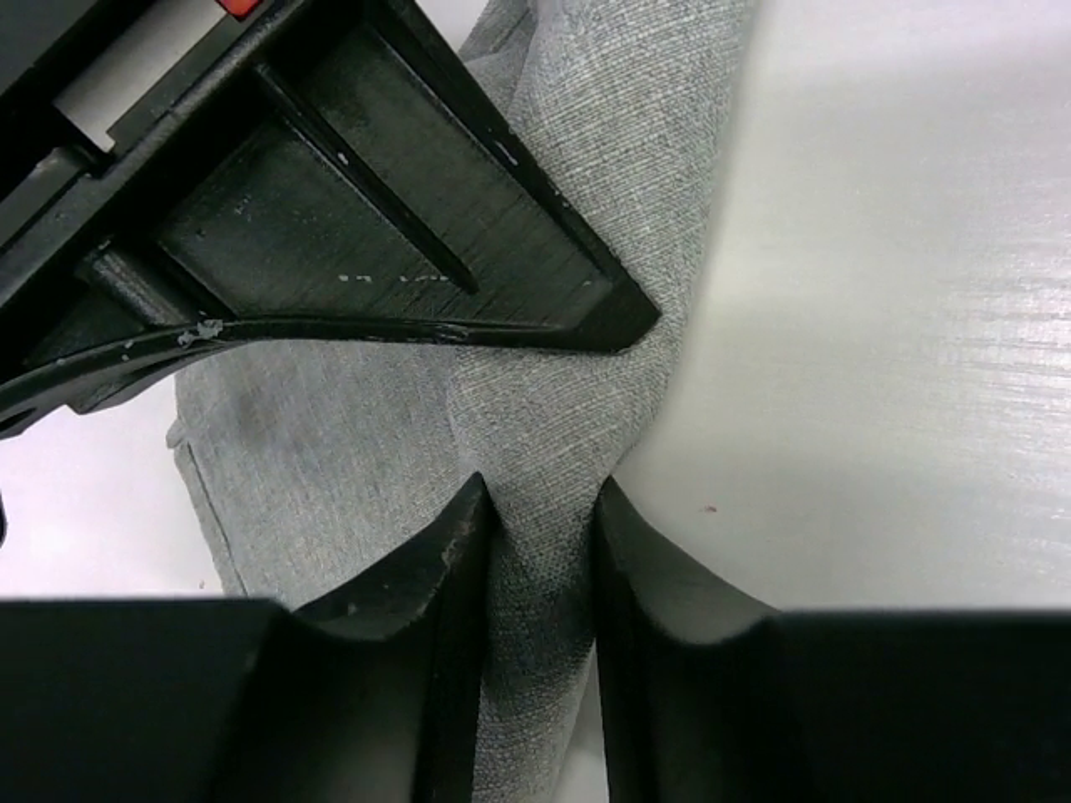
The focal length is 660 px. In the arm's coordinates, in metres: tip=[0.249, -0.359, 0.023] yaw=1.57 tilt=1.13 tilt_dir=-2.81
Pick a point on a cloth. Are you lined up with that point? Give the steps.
Cloth: pixel (322, 450)
Going straight down, the gripper lands at: (565, 487)
Gap right in the picture ≈ -0.087 m
Gap up in the picture ≈ 0.012 m
Picture right, in the arm's axes = (cos(yaw), sin(yaw)) = (cos(1.57), sin(1.57)) = (0.001, 1.000)
Picture up, in the arm's axes = (-sin(yaw), cos(yaw)) = (-1.000, 0.001)
Move = gap right · picture right + gap up · picture up = -0.087 · (0.001, 1.000) + 0.012 · (-1.000, 0.001) = (-0.012, -0.087) m
New position = tip + move = (0.249, -0.359) + (-0.012, -0.087) = (0.237, -0.446) m
Distance to move = √((-0.012)² + (-0.087)²) = 0.088 m
Lined up (within 0.02 m)? 0.088 ≥ 0.02, so no
